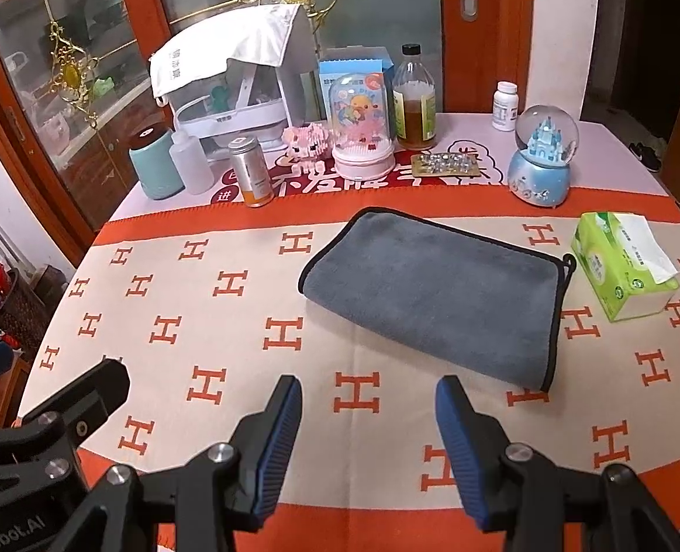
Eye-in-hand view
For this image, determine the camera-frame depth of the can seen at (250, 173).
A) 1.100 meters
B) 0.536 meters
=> B
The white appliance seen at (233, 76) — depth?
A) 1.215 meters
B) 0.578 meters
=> B
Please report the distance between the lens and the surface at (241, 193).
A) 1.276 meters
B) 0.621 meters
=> B
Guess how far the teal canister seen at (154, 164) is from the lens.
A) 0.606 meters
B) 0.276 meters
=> A
